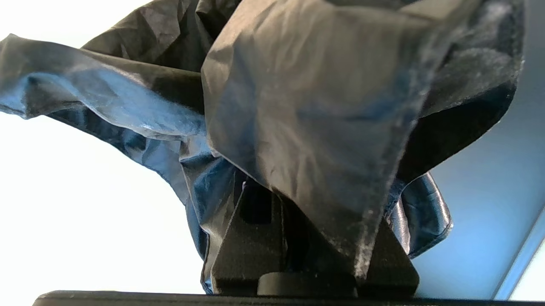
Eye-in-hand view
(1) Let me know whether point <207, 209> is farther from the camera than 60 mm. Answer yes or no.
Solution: yes
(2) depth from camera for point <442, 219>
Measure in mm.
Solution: Close to 131 mm.
